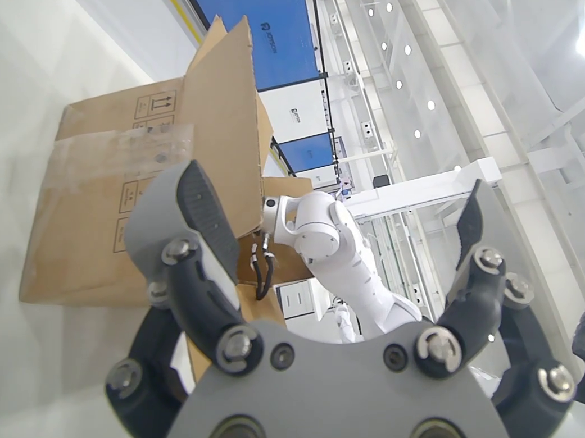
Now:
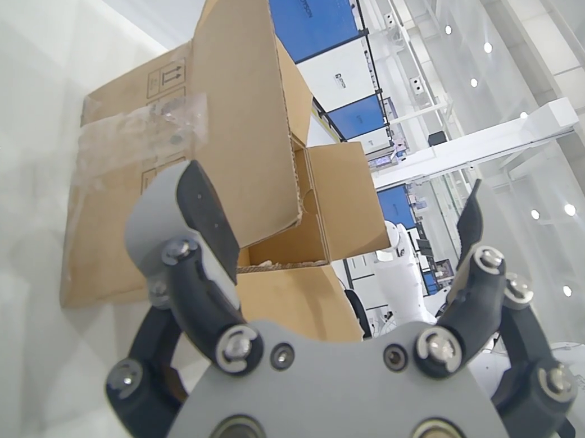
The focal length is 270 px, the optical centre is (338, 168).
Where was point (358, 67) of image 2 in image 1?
[314, 104]
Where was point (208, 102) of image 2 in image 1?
[196, 132]
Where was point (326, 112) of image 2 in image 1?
[278, 143]
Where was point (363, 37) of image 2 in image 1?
[322, 79]
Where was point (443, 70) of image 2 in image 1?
[391, 119]
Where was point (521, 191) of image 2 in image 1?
[451, 236]
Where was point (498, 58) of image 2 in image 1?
[439, 115]
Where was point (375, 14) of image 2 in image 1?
[335, 59]
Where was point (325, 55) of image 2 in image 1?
[285, 89]
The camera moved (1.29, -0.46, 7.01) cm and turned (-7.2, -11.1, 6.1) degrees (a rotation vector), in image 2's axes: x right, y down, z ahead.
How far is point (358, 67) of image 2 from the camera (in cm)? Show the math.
Same point in image 1: (314, 104)
Lens distortion: small
Without the rotation = (314, 104) rotated by (7.2, 11.1, -6.1) degrees = (358, 67)
Disparity in x = 358 - 358 = 0 px, too small to triangulate
Depth ≈ 347.6 cm
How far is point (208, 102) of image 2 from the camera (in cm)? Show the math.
Same point in image 1: (196, 132)
Lens distortion: small
Without the rotation = (196, 132) rotated by (7.2, 11.1, -6.1) degrees = (251, 113)
Disparity in x = 251 - 208 = 43 px
Pixels from centre = 251 - 338 = -87 px
Depth = (focal length · move right - pixels from centre · move ahead) / disparity = (270 · 1.29 - (-87) · 7.01) / 43 = (348.3 - (-609.87)) / 43 = 958.17 / 43 = 22.3 cm
